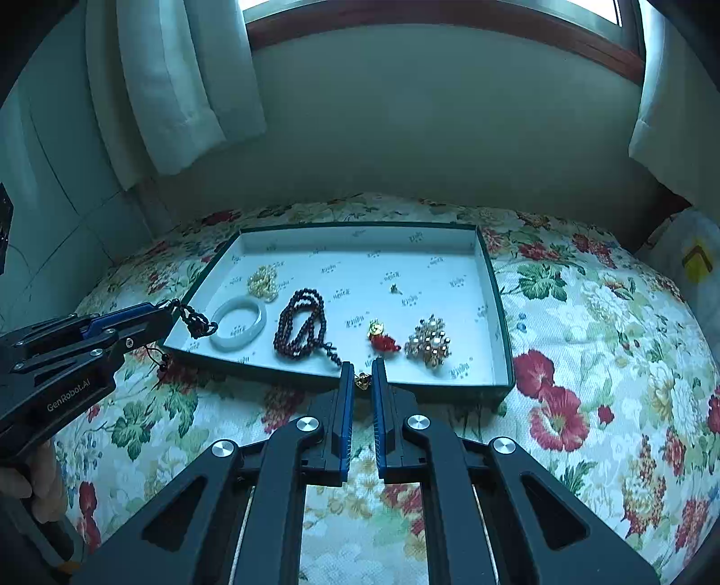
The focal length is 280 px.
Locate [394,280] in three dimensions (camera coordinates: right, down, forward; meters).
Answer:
(0.034, -0.023, 0.302)

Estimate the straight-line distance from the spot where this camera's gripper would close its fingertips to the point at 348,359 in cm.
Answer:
10.9

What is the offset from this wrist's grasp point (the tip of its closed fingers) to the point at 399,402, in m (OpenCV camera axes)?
(0.011, -0.002, -0.040)

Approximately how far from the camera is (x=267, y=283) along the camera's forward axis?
1.018 feet

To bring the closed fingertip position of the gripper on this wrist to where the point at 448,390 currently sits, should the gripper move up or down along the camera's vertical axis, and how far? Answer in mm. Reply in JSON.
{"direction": "down", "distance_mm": 25}

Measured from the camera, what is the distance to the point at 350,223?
33.8 cm

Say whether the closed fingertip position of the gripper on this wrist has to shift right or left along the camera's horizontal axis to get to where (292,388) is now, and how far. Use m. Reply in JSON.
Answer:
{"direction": "left", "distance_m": 0.062}

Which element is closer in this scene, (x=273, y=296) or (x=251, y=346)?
(x=251, y=346)

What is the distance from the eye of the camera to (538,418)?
175 millimetres

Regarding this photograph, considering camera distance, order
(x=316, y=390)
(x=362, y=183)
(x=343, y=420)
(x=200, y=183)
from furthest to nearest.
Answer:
(x=200, y=183) → (x=362, y=183) → (x=316, y=390) → (x=343, y=420)

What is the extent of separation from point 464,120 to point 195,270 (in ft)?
1.739

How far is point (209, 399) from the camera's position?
0.218m

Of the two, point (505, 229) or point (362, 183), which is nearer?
point (505, 229)

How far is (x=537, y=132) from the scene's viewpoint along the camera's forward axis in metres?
0.375

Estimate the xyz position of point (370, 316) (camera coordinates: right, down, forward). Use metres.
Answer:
(0.007, 0.015, 0.269)

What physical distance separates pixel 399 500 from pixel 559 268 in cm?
32.4

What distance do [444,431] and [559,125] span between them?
584 millimetres

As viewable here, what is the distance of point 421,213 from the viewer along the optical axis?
41.5cm

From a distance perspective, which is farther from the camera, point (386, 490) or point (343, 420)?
point (386, 490)

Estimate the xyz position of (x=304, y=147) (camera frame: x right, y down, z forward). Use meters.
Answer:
(-0.118, -0.308, 0.486)

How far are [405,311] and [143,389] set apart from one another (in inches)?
12.05

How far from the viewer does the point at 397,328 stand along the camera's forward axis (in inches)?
10.04

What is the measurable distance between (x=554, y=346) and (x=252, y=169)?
24.54 inches

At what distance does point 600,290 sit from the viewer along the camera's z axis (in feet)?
0.841

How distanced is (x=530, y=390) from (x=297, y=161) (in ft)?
1.819

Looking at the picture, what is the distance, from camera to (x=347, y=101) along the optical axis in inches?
16.25

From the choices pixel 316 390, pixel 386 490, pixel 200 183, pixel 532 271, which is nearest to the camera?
pixel 386 490
